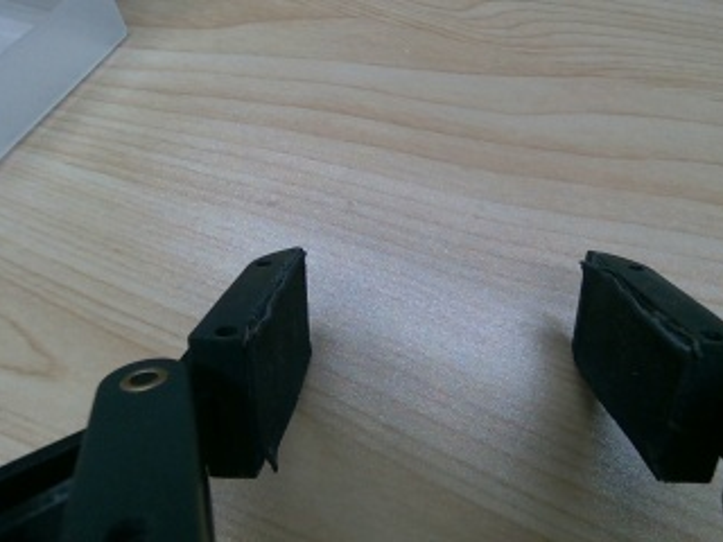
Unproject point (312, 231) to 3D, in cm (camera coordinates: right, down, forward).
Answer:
(-1.2, -1.0, 12.3)

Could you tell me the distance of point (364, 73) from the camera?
150mm

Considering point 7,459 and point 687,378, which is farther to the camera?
point 7,459

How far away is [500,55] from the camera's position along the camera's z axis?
0.151 meters

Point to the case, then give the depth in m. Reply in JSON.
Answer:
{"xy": [1, 77], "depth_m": 0.134}

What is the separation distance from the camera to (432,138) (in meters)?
0.136

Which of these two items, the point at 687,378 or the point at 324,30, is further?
the point at 324,30

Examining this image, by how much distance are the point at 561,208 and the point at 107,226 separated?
115 mm

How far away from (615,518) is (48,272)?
0.135m

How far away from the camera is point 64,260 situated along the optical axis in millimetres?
124

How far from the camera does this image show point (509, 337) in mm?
106

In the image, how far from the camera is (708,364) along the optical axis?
0.199 ft

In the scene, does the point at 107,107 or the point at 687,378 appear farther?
the point at 107,107

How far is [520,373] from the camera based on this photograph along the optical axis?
0.334 feet

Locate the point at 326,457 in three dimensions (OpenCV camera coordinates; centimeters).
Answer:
(-0.7, 3.7, 9.7)

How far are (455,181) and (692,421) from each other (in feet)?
0.264

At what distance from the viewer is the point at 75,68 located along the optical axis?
0.152 metres

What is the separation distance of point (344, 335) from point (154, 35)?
124 millimetres
